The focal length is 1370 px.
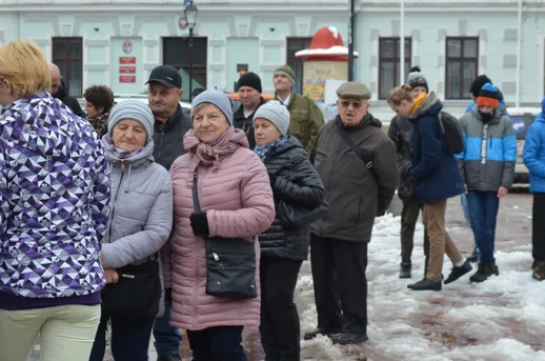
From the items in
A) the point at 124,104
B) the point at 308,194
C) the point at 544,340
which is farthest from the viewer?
the point at 544,340

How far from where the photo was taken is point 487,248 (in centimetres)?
1321

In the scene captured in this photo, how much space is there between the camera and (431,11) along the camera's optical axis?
44.6 meters

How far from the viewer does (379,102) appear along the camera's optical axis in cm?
4328

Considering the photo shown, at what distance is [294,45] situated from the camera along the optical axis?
4506 cm

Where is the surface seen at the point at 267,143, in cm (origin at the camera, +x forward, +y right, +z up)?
(809, -3, 22)

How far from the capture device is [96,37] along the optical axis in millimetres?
45219

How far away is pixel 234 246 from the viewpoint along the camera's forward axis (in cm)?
682

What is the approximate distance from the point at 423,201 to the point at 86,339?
7.61m

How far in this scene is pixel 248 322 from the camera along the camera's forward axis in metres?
6.80

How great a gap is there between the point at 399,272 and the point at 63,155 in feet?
29.9

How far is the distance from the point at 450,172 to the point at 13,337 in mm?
7724

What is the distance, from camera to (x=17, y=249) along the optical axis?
16.5ft

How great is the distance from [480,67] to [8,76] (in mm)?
40197

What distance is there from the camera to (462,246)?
16.8 m

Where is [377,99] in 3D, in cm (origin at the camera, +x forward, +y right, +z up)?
(4381, 331, 256)

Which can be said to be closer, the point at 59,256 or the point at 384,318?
the point at 59,256

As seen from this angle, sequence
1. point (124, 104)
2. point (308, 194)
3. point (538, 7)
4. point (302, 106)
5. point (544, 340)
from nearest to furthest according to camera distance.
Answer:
point (124, 104) → point (308, 194) → point (544, 340) → point (302, 106) → point (538, 7)

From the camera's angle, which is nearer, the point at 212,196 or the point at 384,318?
the point at 212,196

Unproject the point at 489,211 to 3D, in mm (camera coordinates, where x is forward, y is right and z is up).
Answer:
(13066, 2051, -291)

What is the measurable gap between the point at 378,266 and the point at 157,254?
8.31 meters

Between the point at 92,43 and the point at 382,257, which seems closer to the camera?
the point at 382,257

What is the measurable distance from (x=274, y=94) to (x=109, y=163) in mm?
6652
